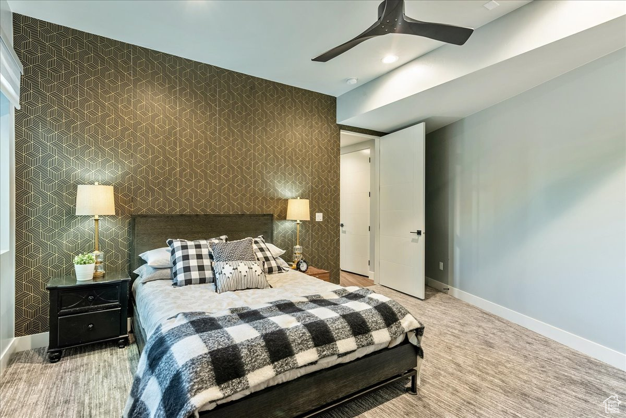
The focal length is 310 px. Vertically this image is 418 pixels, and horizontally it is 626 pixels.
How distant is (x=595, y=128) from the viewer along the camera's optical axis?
271cm

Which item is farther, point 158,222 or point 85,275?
point 158,222

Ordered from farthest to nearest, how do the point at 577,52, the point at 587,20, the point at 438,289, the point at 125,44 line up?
1. the point at 438,289
2. the point at 125,44
3. the point at 577,52
4. the point at 587,20

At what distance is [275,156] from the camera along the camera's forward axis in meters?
3.93

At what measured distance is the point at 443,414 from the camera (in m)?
1.91

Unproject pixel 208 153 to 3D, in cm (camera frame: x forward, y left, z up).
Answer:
(349, 118, 63)

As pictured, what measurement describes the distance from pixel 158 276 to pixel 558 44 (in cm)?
370

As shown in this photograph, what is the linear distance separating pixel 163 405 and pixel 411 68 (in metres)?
3.46

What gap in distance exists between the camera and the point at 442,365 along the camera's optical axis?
2.48 m

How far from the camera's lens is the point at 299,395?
1.61 meters

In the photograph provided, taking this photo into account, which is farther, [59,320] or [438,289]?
[438,289]

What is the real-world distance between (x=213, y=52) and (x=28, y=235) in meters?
2.38

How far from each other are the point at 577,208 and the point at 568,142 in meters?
0.64

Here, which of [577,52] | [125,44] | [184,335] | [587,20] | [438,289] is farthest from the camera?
[438,289]

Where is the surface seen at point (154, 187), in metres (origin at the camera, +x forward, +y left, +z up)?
(3.20, 1.64, 0.22)

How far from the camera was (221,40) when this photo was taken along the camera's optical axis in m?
2.93

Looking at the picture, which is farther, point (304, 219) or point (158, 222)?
point (304, 219)

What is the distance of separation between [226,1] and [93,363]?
119 inches

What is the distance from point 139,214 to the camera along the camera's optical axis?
311 cm

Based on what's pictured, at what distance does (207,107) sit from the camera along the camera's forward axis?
3.48 meters

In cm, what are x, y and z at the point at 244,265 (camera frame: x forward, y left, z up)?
(263, 58, -48)

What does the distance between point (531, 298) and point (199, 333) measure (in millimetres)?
3380

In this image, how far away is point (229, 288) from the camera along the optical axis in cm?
249
